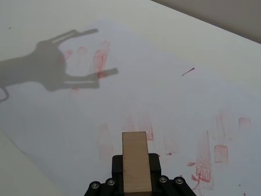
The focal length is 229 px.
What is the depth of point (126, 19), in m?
0.35
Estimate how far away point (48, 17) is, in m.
0.36
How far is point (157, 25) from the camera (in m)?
0.34
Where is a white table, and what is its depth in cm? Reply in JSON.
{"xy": [2, 9], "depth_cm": 37.0}
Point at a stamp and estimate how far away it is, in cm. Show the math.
Pixel: (136, 158)
Edges: (123, 169), (149, 168)
Size in pixels = √((149 − 123)² + (169 − 168)²) = 26 px
Actual size ≈ 1.7 cm
Depth = focal length × actual size ÷ size in pixels = 229 × 1.7 ÷ 26 = 15.0 cm
